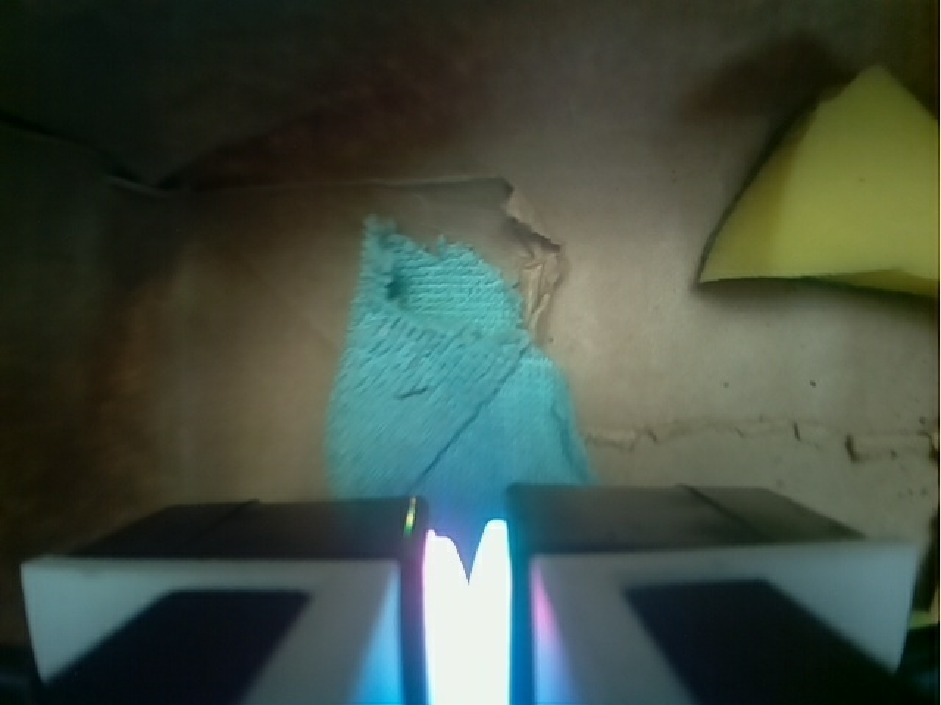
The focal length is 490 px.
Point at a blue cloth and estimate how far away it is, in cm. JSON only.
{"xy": [452, 410], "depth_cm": 11.4}
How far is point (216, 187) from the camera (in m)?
0.120
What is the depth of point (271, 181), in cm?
12.0
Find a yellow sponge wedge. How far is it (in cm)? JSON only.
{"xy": [838, 206], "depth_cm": 8.3}
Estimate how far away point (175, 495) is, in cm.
12.9
